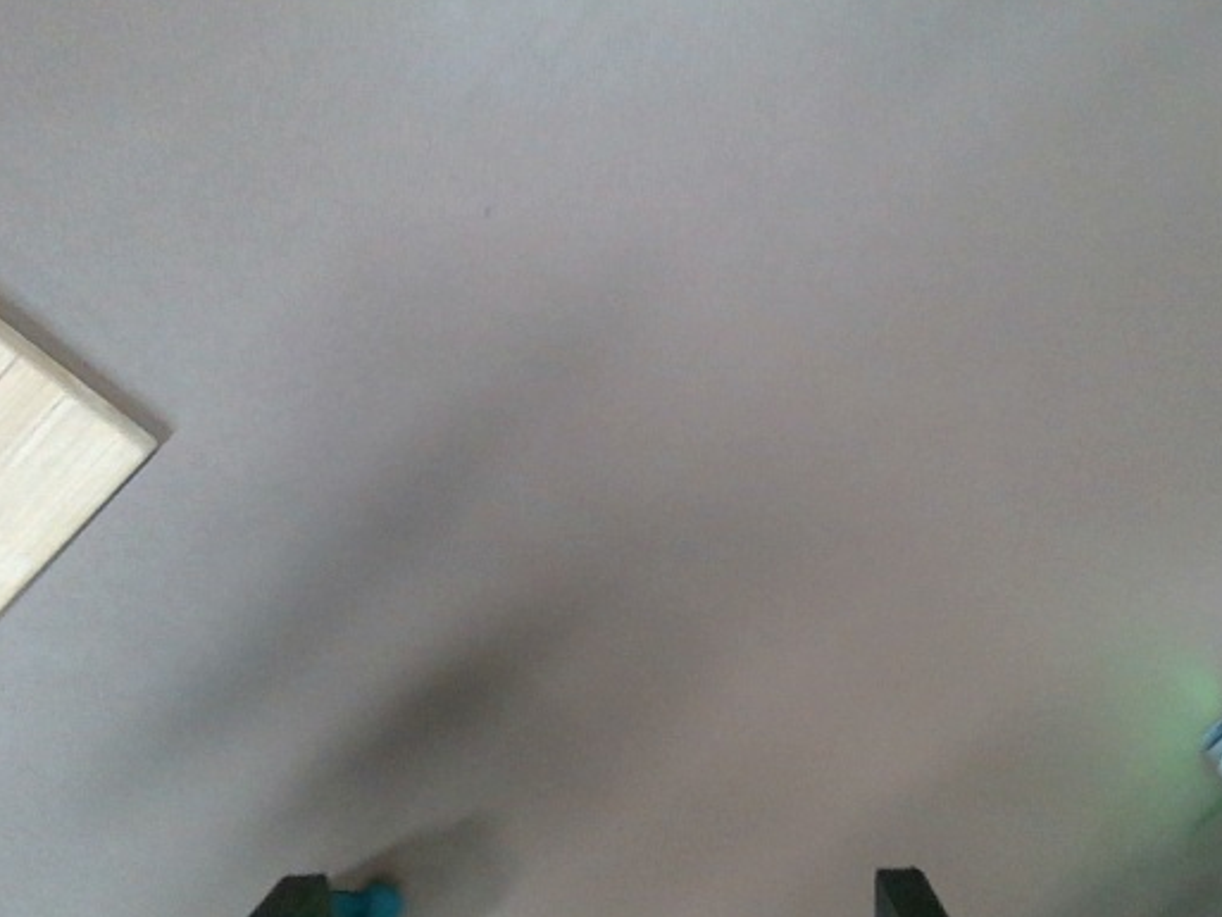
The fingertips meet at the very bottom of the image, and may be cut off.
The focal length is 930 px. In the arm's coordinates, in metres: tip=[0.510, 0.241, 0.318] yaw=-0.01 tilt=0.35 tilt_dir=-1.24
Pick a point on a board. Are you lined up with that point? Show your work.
Board: pixel (13, 456)
Where the gripper would land: (557, 385)
Gap right in the image ≈ -0.245 m
Gap up in the image ≈ -0.015 m
Image right, in the arm's axes = (cos(yaw), sin(yaw)) = (cos(-0.01), sin(-0.01)) = (1.000, -0.010)
Image up, in the arm's axes = (-sin(yaw), cos(yaw)) = (0.010, 1.000)
Move = gap right * image right + gap up * image up = -0.245 * (1.000, -0.010) + (-0.015) * (0.010, 1.000) = (-0.245, -0.013) m
Goal = tip + move = (0.510, 0.241) + (-0.245, -0.013) = (0.265, 0.228) m
Distance to move = sqrt((-0.245)^2 + (-0.013)^2) = 0.245 m
Lined up (within 0.02 m)? 0.245 >= 0.02, so no
